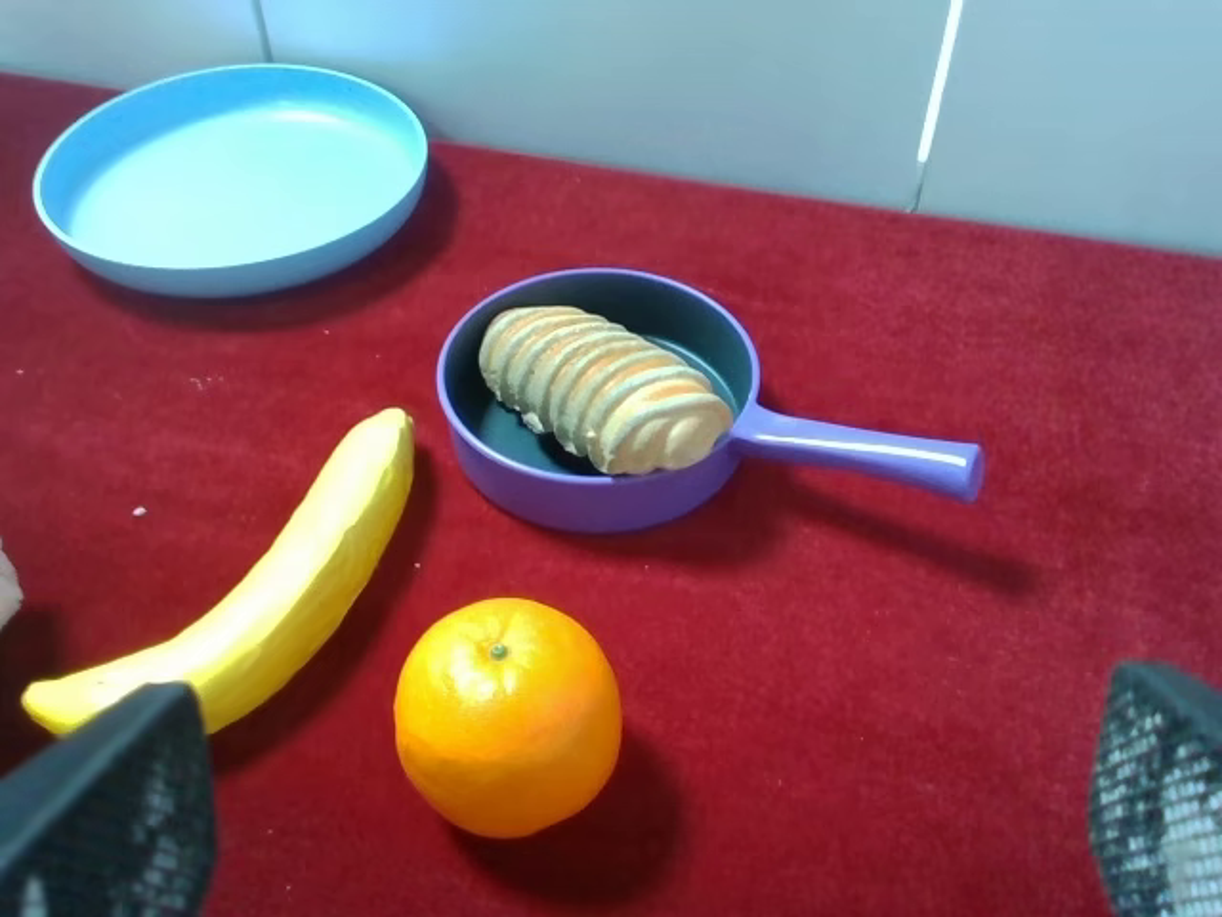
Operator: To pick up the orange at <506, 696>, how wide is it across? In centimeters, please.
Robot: 7.4cm
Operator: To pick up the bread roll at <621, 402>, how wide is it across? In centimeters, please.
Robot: 5.8cm
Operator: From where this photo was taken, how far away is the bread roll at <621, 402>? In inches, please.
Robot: 18.4in
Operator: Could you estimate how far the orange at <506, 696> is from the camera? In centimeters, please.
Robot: 36.3cm
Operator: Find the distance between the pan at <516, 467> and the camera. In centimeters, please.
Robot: 47.6cm
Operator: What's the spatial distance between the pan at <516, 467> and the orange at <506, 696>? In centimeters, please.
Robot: 13.3cm
